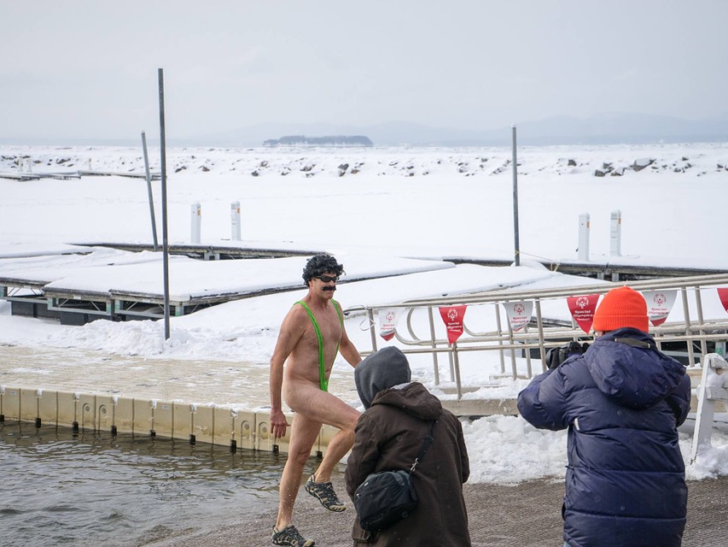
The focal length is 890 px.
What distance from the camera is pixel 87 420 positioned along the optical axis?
33.3 feet

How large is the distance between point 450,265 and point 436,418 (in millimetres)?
16333

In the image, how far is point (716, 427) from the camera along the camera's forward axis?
7907 millimetres

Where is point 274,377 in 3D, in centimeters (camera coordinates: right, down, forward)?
(-59, 68, 582)

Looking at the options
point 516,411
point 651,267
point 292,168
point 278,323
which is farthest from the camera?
point 292,168

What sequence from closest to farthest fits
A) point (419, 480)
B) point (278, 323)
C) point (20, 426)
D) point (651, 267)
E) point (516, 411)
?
point (419, 480) < point (516, 411) < point (20, 426) < point (278, 323) < point (651, 267)

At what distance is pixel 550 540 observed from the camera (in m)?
5.80

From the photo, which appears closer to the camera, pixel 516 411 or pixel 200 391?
pixel 516 411

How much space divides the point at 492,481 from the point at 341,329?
6.17 ft

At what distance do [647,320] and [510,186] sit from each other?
124ft

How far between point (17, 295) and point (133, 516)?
1179 centimetres

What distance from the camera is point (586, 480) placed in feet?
11.9

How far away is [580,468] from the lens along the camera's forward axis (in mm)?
3663

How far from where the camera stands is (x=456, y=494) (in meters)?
3.70

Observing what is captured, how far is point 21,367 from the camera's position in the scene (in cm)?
1210

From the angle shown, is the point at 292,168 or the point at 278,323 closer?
the point at 278,323

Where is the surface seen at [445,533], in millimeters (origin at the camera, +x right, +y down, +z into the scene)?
(334, 1060, 3637)

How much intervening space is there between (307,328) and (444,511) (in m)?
2.51

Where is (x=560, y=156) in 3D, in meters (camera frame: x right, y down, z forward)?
(14.07, -8.35, 63.96)

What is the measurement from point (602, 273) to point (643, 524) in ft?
53.6

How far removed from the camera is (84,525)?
277 inches

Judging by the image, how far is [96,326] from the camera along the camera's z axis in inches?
557
